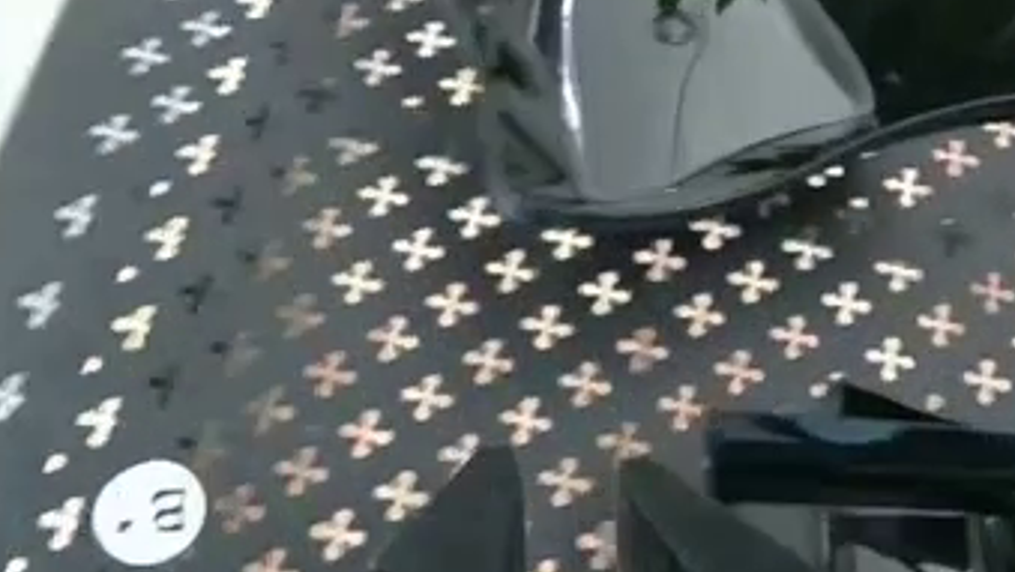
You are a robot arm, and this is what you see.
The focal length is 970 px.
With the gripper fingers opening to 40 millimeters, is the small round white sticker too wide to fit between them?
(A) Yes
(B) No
(B)
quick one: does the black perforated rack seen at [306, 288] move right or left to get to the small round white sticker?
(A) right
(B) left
(B)
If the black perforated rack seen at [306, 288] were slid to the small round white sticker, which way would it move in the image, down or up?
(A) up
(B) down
(B)
